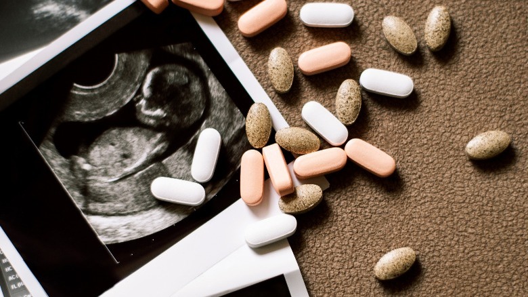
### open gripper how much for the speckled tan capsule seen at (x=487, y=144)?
0.9 centimetres

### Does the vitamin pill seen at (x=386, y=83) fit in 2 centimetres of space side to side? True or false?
True

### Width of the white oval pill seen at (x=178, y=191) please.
0.8 centimetres

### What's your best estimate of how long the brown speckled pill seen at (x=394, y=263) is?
1.6 centimetres

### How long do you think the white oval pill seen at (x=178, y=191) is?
1.9 centimetres

